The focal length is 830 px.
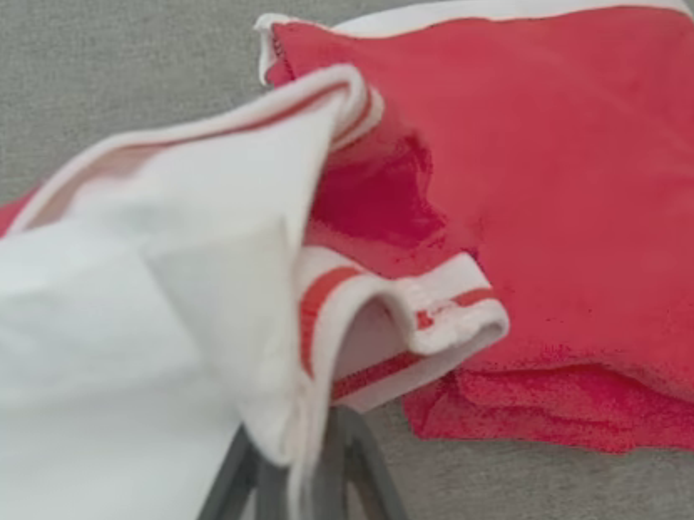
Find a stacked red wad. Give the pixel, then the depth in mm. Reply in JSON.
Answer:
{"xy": [629, 229], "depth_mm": 218}

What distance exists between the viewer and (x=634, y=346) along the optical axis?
0.623 ft

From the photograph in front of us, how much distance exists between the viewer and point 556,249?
206mm

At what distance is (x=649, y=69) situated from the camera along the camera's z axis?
0.274 m

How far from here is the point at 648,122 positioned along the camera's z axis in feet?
0.854

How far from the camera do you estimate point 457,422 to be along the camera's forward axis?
205 millimetres

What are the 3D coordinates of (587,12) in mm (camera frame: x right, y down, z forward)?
(78, -79, 286)

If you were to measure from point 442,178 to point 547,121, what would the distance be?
0.047 meters

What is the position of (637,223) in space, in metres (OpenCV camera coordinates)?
(0.077, -0.009, 0.221)

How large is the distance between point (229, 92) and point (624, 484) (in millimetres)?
184

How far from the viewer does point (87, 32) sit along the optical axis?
12.59 inches

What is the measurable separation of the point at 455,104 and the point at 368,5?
113mm

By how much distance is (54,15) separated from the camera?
32.8 centimetres

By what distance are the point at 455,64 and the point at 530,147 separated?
41 mm

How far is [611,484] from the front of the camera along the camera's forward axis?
0.710ft
